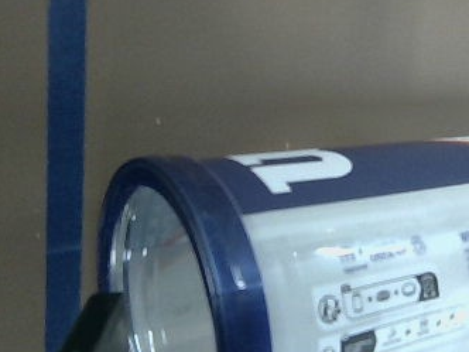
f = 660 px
sideways move needed to align with the bucket at [421, 277]? A rough figure will do. Say it as you would aloud. Right: twenty-two millimetres.
